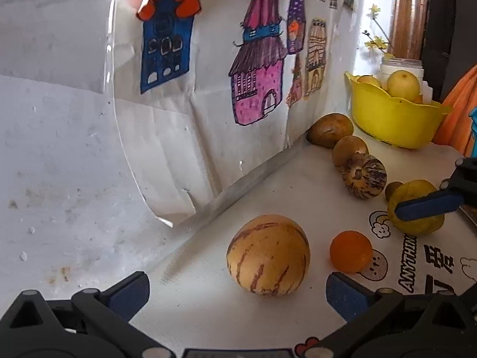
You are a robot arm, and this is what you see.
(1) Pretend the robot grabs the brown round fruit at column 269, row 252 and brings it to the small orange at column 350, row 250. Does the gripper carry it left or right in the frame? Format: JSON
Solution: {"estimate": "right"}
(2) Does the brown round fruit at column 269, row 252 have a width below 0.02 m? Format: JSON
Solution: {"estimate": false}
